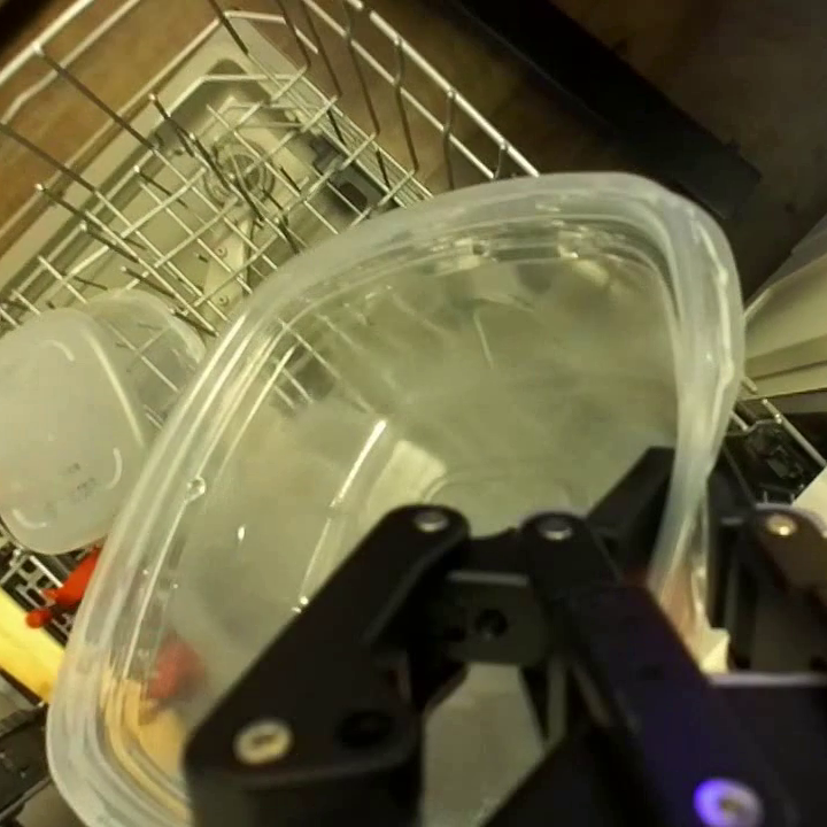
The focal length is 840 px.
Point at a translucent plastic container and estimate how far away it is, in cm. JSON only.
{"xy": [70, 388], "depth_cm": 54.0}
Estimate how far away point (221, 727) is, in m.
0.087
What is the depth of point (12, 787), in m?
0.516
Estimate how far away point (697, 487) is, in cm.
14.7
